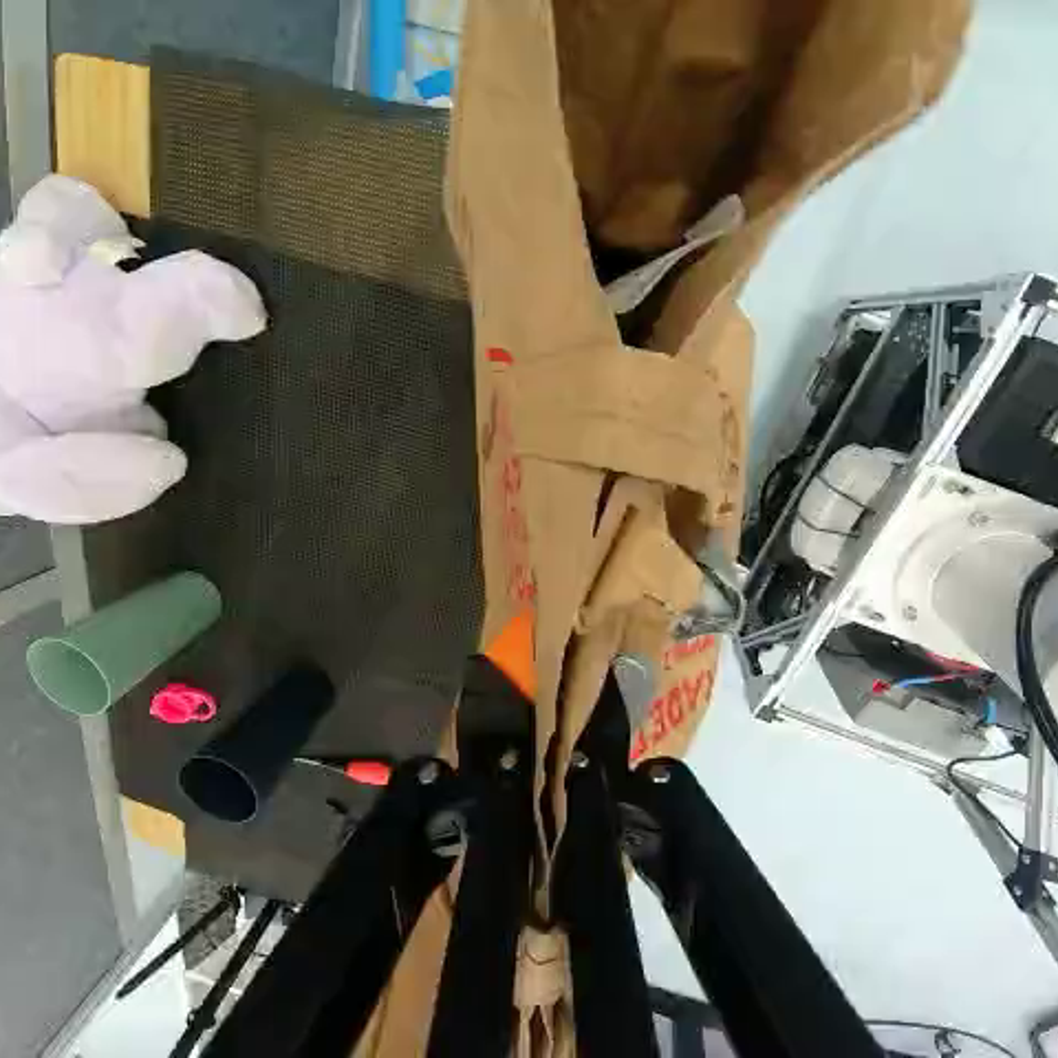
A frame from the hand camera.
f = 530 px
The green plastic cup width?

roughly 8.1 centimetres

In this image, which is closer: the pale lilac plush toy or the green plastic cup?

the pale lilac plush toy

